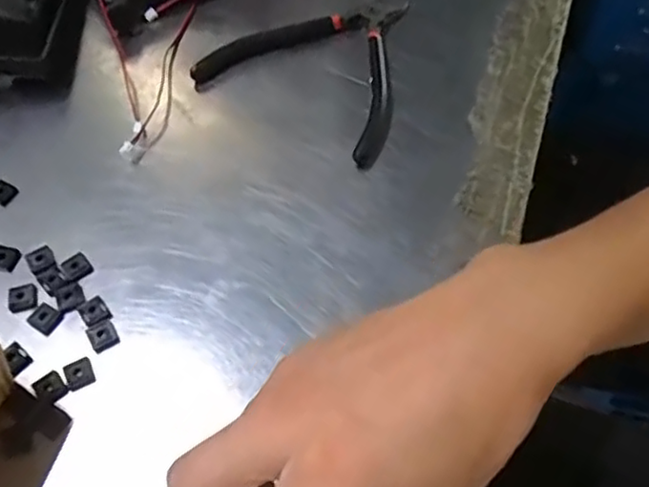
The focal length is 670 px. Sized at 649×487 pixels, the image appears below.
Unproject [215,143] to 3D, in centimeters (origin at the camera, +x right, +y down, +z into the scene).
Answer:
(-6.6, -6.0, 40.7)

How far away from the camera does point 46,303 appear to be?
1.150ft

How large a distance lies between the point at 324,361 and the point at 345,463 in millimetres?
37

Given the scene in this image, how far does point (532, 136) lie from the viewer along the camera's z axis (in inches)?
15.77

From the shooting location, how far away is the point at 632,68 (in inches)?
43.82

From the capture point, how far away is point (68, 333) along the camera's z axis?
0.34m

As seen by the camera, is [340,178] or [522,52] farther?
[522,52]

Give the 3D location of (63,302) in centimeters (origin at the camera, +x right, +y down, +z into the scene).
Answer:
(-13.6, 3.1, 35.1)

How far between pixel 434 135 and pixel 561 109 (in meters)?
0.82

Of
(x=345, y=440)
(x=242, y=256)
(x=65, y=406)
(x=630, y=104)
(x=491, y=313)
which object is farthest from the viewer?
(x=630, y=104)

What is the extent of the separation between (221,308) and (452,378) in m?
0.17

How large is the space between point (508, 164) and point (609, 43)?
0.85m

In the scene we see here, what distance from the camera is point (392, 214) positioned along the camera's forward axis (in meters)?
0.37

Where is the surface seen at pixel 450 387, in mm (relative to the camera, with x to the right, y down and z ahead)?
(39, 44, 208)

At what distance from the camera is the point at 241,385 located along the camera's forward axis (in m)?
0.33

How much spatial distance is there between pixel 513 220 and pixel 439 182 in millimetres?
46

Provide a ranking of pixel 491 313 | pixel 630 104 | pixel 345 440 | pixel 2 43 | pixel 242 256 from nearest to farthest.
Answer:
pixel 345 440 < pixel 491 313 < pixel 242 256 < pixel 2 43 < pixel 630 104

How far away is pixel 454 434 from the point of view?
20.8cm

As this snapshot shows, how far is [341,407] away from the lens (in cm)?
20.2

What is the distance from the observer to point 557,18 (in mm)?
461

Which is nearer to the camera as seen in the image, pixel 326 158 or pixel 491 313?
pixel 491 313

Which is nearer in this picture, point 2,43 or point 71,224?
point 71,224

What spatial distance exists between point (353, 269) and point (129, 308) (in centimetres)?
11.8
